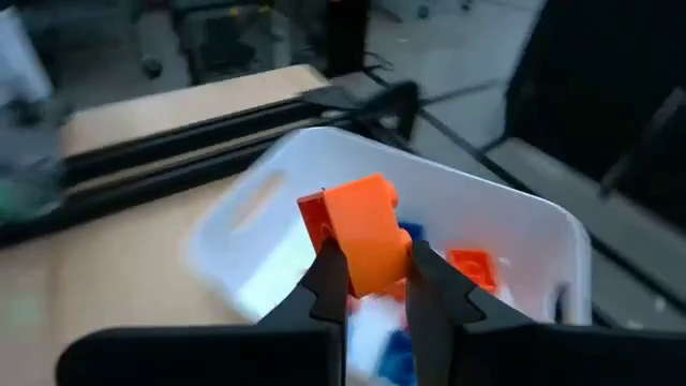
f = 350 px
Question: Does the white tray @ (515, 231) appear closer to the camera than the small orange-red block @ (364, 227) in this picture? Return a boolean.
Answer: false

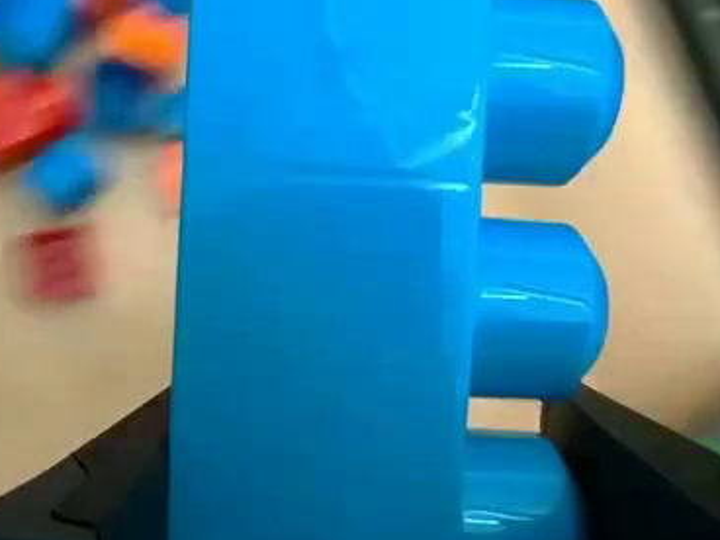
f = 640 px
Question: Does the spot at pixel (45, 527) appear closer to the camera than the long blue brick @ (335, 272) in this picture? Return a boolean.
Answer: true

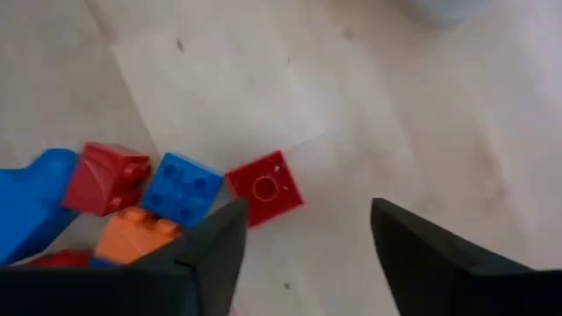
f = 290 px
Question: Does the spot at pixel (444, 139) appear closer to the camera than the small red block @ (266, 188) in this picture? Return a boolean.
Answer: false

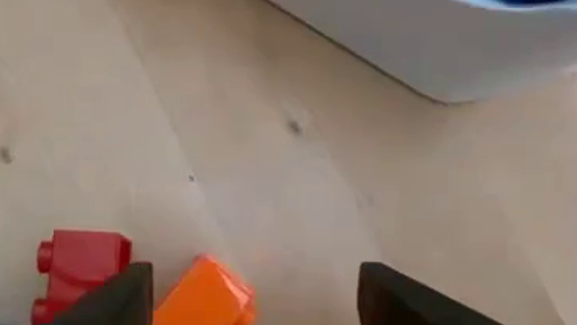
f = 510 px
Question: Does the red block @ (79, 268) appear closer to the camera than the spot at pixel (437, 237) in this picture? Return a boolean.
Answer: true

